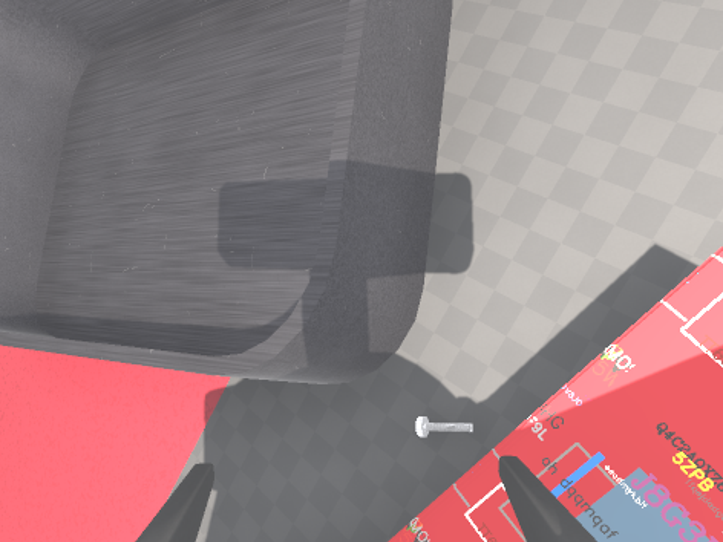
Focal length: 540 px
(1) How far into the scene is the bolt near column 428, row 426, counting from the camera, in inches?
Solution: Looks like 7.3 inches.
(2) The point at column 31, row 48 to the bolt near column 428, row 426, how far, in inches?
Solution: Around 12.8 inches.
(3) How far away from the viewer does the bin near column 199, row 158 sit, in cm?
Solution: About 28.1 centimetres.
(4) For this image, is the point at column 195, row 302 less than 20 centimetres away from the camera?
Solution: no
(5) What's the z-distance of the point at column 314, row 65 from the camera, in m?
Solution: It's about 0.253 metres away.
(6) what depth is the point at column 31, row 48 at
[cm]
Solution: About 33.4 centimetres from the camera.
